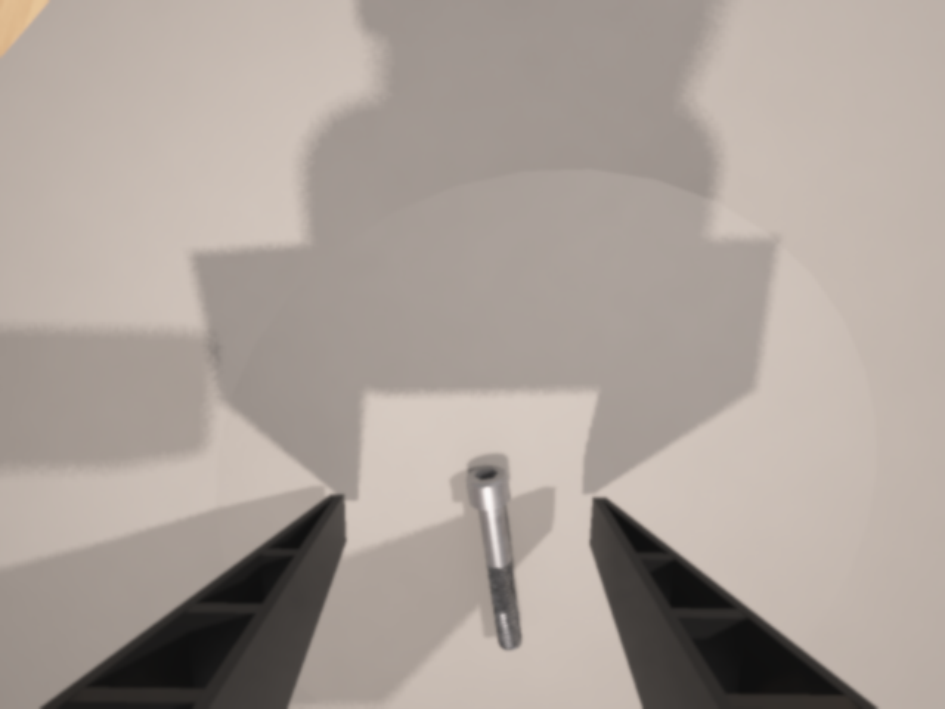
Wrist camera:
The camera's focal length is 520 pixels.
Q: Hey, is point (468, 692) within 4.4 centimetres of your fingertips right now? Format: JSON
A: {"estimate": false}
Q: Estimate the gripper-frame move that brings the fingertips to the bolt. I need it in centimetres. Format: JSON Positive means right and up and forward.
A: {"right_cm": 0.6, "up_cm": -1.0, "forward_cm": 0.5}
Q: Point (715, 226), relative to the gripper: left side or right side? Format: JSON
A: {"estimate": "right"}
